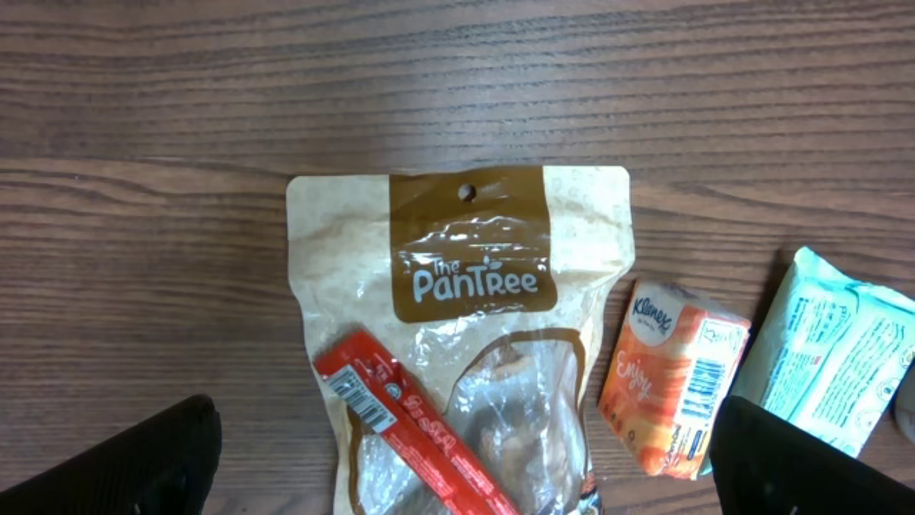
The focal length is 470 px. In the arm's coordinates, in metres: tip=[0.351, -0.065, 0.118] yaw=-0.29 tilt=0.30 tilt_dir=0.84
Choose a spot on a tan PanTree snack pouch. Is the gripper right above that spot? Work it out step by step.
Tan PanTree snack pouch: at (468, 262)
Where the gripper would land: (424, 294)
Gap right in the image ≈ 0.019 m
Gap up in the image ≈ 0.013 m
Image right, in the arm's axes = (cos(yaw), sin(yaw)) = (cos(-0.29), sin(-0.29)) = (0.958, -0.286)
Image up, in the arm's axes = (-sin(yaw), cos(yaw)) = (0.286, 0.958)
Move = gap right × image right + gap up × image up = 0.019 × (0.958, -0.286) + 0.013 × (0.286, 0.958) = (0.022, 0.007) m
New position = tip + move = (0.351, -0.065) + (0.022, 0.007) = (0.373, -0.058) m
Distance to move = √(0.022² + 0.007²) = 0.023 m
Lined up (within 0.02 m)? 0.023 ≥ 0.02, so no
